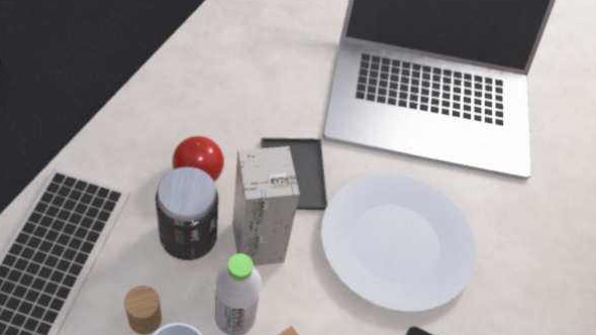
Prompt: If I'm looking through this camera, how far away is the plate at <398, 242>?
Response: 41.1 inches

Prompt: Can you tell me which is farther away, the cylinder at <142, 310> or pixel <379, 92>?
Response: pixel <379, 92>

Prompt: what is distance of the laptop at <441, 48> to the camera
Response: 49.6 inches

